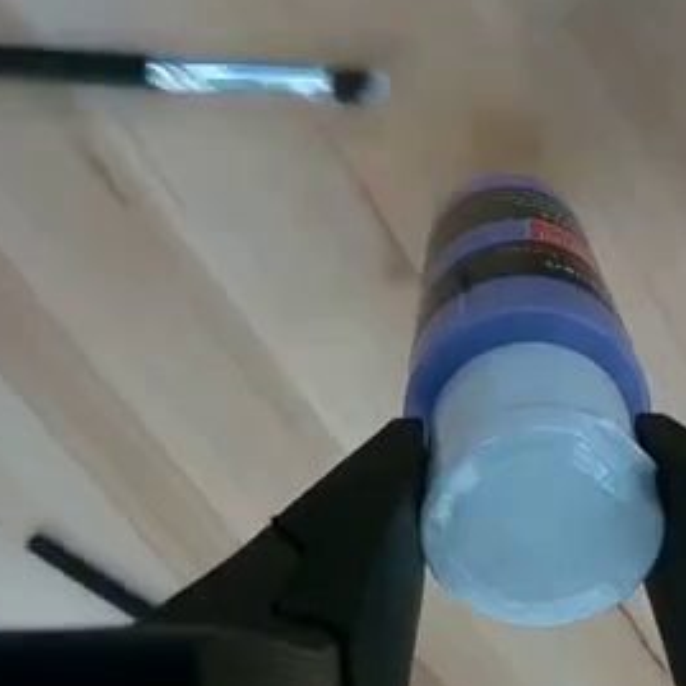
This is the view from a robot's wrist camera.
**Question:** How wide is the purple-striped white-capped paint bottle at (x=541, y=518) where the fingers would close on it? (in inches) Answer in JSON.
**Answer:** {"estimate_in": 1.2}

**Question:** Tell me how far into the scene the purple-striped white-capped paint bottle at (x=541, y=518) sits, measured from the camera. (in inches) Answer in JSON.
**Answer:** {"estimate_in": 3.6}

